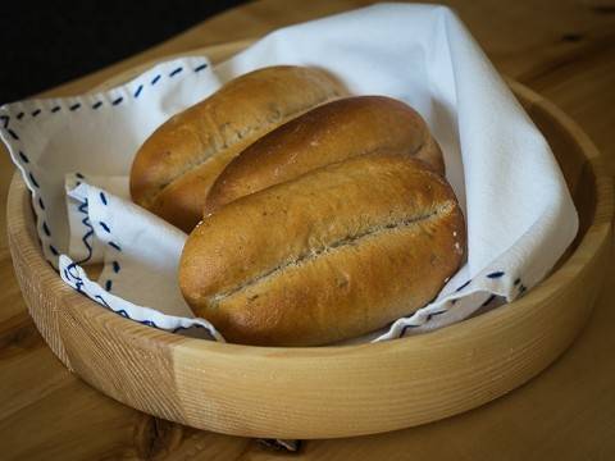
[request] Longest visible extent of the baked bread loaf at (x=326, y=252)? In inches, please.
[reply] My estimate is 5.3 inches.
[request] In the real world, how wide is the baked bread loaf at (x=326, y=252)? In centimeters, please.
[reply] Best guess: 7.9 centimeters.
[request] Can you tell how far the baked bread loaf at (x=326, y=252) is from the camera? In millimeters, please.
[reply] It's about 632 millimeters away.
